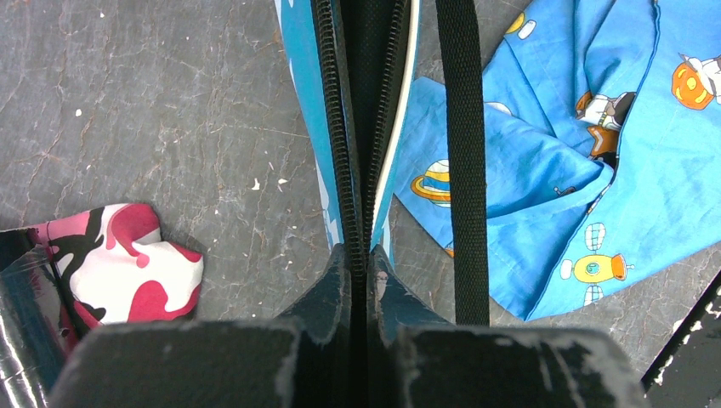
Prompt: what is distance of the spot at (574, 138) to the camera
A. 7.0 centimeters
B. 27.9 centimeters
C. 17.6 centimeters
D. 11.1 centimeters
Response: B

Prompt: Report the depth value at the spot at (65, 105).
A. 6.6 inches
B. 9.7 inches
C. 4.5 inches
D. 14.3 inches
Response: D

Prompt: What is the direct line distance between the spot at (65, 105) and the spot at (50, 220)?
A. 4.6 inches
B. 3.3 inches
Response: A

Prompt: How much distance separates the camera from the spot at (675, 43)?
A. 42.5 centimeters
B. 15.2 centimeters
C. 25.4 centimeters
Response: C

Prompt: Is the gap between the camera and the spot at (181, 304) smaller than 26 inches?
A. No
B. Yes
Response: B

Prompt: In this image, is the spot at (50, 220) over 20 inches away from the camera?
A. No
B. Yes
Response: A

